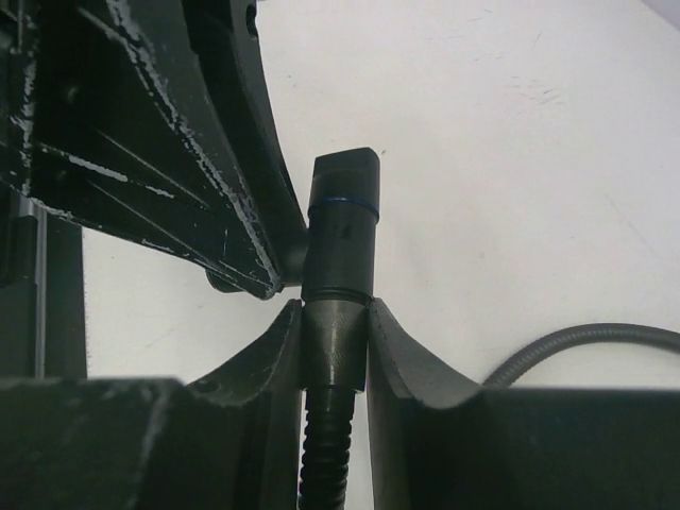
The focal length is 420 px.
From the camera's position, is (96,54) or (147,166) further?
(147,166)

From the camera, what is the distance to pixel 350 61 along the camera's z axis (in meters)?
0.469

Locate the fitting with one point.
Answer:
(341, 234)

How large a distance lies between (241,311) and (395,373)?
241mm

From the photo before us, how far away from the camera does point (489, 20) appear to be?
520 mm

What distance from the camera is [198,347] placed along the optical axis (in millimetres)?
293

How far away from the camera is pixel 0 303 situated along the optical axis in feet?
0.999

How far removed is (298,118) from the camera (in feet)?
1.366

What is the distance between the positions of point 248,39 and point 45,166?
71 millimetres

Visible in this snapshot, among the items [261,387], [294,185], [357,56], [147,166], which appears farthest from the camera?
[357,56]

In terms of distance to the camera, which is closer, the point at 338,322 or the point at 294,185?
the point at 338,322

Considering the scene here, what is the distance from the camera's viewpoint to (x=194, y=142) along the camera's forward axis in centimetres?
10.8

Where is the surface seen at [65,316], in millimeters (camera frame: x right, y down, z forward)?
(-204, 41, 303)

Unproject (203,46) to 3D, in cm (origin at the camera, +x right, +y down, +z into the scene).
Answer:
(-4.0, -6.2, 11.9)

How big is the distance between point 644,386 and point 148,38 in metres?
0.350

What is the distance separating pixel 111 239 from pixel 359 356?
0.955 feet

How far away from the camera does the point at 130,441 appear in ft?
0.107

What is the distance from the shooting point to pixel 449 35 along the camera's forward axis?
500mm
